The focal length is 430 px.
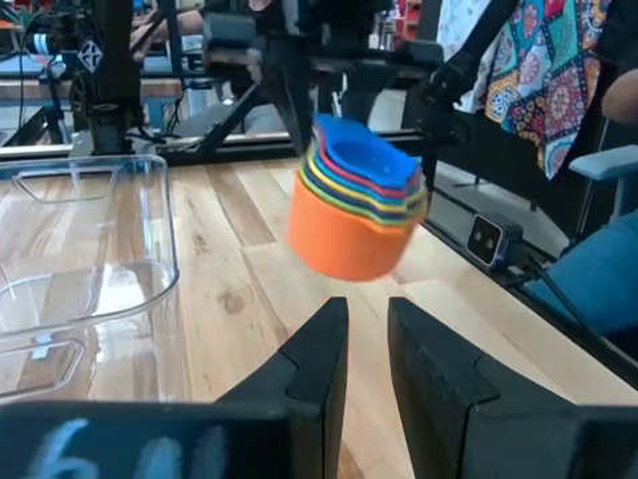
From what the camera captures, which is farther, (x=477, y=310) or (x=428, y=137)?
(x=428, y=137)

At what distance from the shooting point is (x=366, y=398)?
0.943 ft

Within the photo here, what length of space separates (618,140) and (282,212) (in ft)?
6.675

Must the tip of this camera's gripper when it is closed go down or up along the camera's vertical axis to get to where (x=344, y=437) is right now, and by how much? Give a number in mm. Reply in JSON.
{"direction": "down", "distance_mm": 100}

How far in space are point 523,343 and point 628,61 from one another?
2.108 m

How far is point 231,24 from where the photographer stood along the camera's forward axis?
11.38 inches

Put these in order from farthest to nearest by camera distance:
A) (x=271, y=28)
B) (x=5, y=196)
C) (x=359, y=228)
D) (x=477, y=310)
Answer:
1. (x=5, y=196)
2. (x=477, y=310)
3. (x=271, y=28)
4. (x=359, y=228)

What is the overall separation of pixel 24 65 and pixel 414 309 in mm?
1941

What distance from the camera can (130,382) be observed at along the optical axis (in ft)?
0.976

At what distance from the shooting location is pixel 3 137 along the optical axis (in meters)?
1.637

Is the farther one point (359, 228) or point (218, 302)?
point (218, 302)

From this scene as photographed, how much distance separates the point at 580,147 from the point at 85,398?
96.48 inches

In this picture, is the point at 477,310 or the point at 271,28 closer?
the point at 271,28

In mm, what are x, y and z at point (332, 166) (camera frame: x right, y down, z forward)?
(8, -40, 241)

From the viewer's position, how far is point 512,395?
2.33 inches

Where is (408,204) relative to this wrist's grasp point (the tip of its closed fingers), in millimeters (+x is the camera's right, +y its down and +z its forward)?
(36, -39, 127)

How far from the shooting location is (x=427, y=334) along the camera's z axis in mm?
82

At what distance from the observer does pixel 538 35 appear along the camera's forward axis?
7.833 feet

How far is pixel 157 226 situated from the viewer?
0.514 m

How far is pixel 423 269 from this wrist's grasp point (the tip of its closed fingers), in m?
0.345

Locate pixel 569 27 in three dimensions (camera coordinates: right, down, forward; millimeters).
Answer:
(1283, -1085, 2145)

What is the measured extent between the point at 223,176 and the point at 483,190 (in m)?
2.670

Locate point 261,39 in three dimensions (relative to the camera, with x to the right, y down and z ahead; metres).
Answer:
(-0.039, -0.136, 0.294)

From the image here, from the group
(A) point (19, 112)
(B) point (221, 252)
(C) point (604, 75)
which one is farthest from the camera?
(C) point (604, 75)

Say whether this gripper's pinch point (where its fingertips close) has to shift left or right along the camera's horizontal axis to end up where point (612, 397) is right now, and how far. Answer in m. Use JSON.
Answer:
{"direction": "right", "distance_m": 0.191}

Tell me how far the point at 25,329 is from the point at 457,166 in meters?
3.323

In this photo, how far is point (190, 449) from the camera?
3.6 cm
